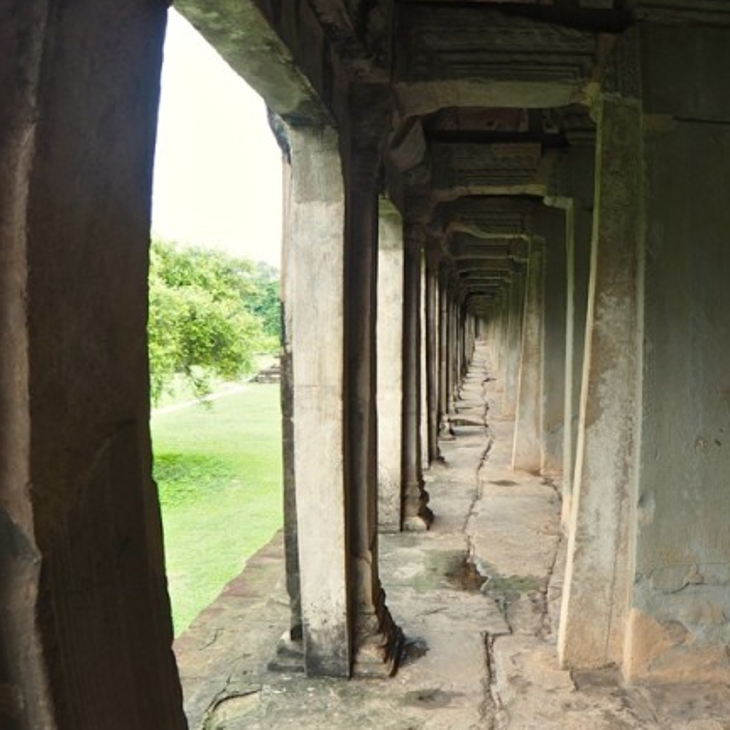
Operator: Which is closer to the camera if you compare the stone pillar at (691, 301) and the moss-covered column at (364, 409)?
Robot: The stone pillar.
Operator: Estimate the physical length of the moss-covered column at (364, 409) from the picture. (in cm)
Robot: ~263 cm.
